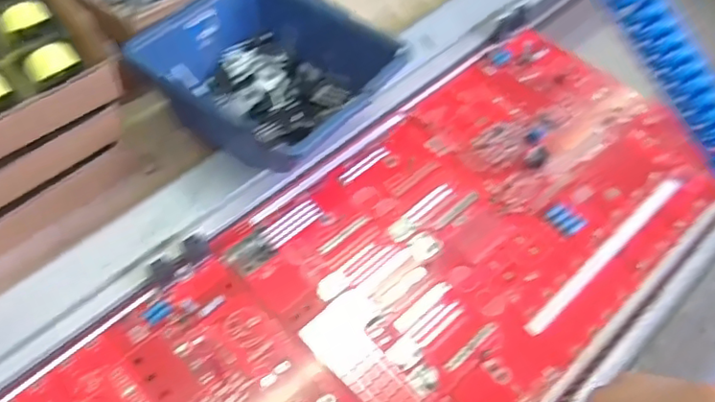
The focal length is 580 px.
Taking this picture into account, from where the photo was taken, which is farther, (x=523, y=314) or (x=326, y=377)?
(x=523, y=314)

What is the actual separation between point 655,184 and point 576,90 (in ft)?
0.306

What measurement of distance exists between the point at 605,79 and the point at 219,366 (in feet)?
1.152

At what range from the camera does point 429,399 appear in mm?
308

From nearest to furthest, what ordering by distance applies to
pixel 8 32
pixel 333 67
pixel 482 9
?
pixel 8 32, pixel 333 67, pixel 482 9

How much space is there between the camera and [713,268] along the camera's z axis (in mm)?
360

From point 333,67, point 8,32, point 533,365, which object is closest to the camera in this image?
point 8,32

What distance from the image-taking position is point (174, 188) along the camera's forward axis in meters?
0.360

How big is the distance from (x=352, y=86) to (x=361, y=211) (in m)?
0.083

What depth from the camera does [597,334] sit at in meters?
0.344

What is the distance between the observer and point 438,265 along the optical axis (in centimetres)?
35.6

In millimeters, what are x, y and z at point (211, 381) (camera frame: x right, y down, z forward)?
(-78, 96, 299)

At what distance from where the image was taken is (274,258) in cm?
34.7

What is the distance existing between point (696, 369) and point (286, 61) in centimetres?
30.1

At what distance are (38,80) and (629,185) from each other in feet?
1.192

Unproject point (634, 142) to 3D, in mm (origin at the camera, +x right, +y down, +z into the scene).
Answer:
(189, -39, 433)

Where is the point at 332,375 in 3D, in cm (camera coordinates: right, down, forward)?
(-1.4, 9.4, 30.8)

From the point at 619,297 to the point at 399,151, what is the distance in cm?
16.1

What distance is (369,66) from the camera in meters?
0.382

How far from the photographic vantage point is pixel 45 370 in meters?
0.288

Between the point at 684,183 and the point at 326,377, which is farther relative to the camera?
the point at 684,183

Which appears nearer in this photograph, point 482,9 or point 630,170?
point 630,170

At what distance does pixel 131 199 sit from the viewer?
0.367 meters
